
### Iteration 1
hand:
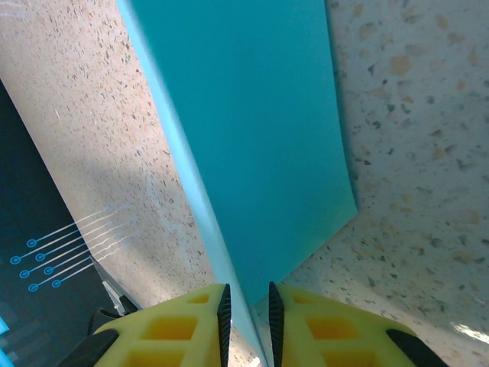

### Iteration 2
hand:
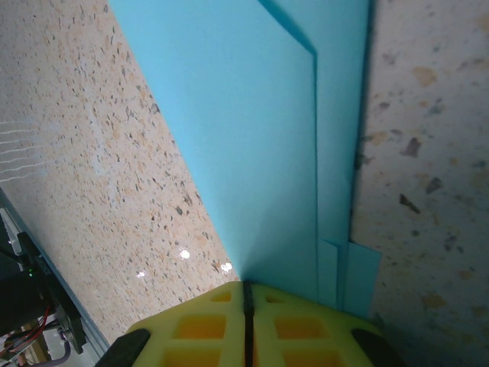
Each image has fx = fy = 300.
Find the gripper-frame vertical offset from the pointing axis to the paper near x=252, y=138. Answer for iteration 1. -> The up/down move of the end effector in its own frame that lines it up with the paper near x=252, y=138 is 5.2 centimeters up.
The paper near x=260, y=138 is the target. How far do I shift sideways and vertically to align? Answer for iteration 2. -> To aim the arm at the paper near x=260, y=138, jog it 0.2 centimeters right and 5.1 centimeters up.
